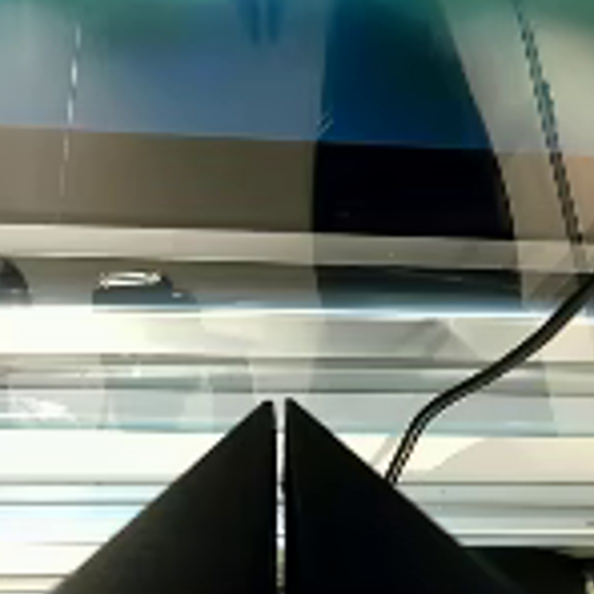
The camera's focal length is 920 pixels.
1. How far into the scene is the point at [403, 254], counting from the camera? Tell me briefly.
Depth: 41.3cm.
2. How far into the scene is the point at [110, 134], counting from the camera? Tell me briefly.
Depth: 38.0cm.
3. How far into the scene is the point at [34, 471], counting from the camera? Tell me briefly.
Depth: 46.8cm.
4. How far into the scene is the point at [106, 114], counting from the camera? Tell me briefly.
Depth: 37.6cm.
5. How far into the scene is the point at [218, 226], counting from the camera? Tell me briefly.
Depth: 39.0cm.
